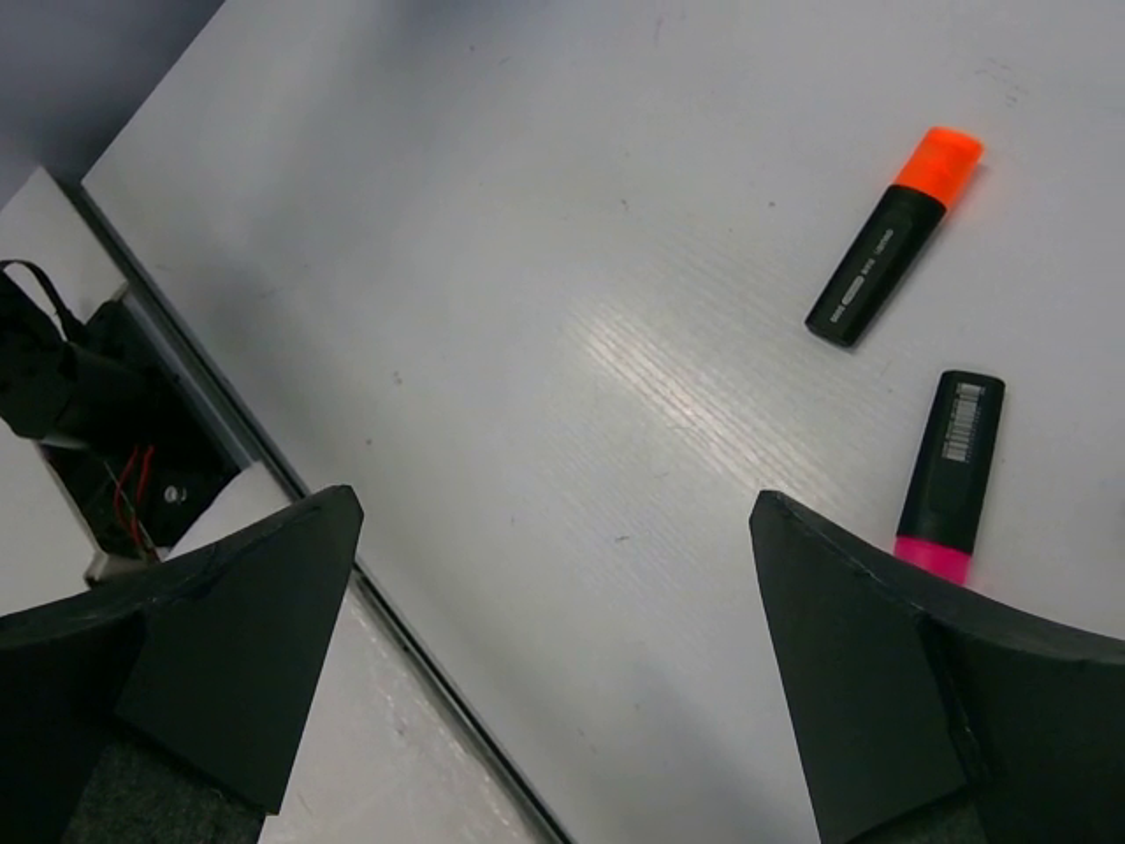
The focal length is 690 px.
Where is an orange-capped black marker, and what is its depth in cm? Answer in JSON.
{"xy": [936, 174], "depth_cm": 29.8}
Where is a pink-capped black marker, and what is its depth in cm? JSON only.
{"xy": [939, 523], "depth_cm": 26.3}
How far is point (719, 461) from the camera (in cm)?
31.6
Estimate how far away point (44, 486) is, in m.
0.482
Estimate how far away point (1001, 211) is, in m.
0.299
